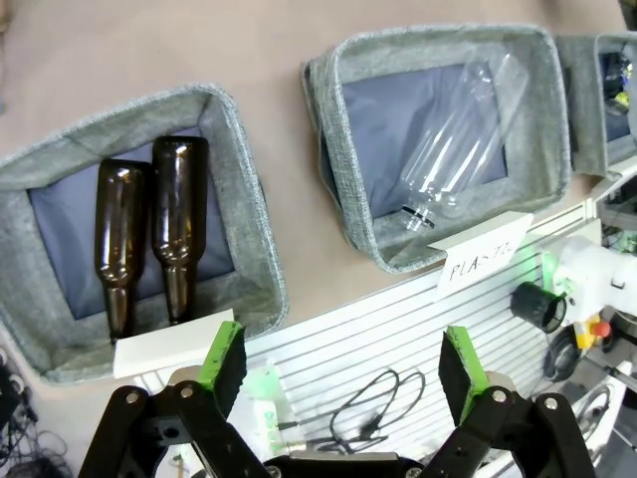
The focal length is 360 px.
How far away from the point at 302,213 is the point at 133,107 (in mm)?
213

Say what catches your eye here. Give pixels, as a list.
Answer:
- bottle basket (254, 240)

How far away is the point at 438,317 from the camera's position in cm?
64.1

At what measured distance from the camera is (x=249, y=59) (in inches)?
13.44

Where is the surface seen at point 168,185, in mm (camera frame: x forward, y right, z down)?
(303, -134, -53)

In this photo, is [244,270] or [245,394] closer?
[244,270]

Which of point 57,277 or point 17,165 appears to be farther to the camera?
point 57,277

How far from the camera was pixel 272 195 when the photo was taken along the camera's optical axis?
0.380 m

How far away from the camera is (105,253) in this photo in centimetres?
29.7

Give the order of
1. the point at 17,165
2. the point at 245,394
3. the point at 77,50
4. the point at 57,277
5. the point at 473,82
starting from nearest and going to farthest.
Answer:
the point at 17,165, the point at 77,50, the point at 57,277, the point at 473,82, the point at 245,394

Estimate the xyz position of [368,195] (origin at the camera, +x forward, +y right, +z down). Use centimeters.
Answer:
(39.5, 5.6, -5.4)

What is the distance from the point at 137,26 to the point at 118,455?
0.394 meters

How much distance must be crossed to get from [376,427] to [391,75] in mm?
628

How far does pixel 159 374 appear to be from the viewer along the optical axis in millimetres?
535

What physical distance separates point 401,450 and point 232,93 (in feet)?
2.482

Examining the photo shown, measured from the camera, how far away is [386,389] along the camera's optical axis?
64.3cm

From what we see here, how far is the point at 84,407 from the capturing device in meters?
1.093

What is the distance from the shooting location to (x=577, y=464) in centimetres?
6.3
